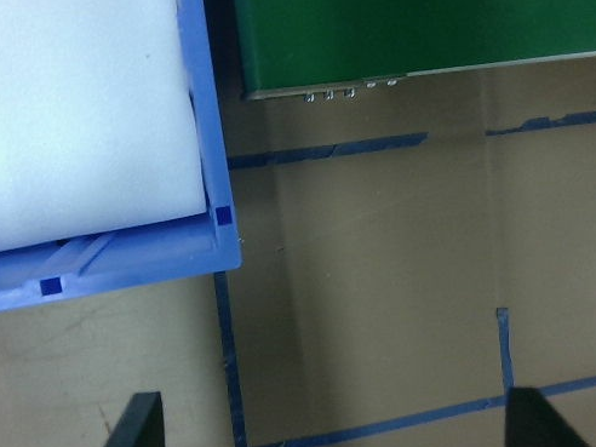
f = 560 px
**Depth of point (182, 297) from the viewer? No need to be exact.**
44 cm.

**From the viewpoint of this shot, is point (427, 173) under 30 cm away? Reply YES or NO.**
NO.

**Is point (130, 396) more remote from the camera than point (24, 89)? Reply YES or NO.**
YES.

